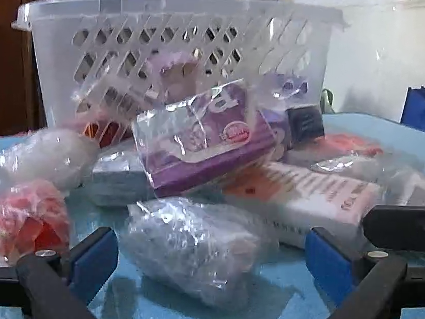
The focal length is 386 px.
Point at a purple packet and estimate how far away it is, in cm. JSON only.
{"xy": [205, 136], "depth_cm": 17.8}
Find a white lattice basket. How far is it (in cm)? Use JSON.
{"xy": [179, 48], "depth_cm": 28.2}
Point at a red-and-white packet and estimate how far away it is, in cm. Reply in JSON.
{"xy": [25, 218], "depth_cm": 13.9}
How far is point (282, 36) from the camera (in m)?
0.300
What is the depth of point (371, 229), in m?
0.152
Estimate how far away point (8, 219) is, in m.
0.139
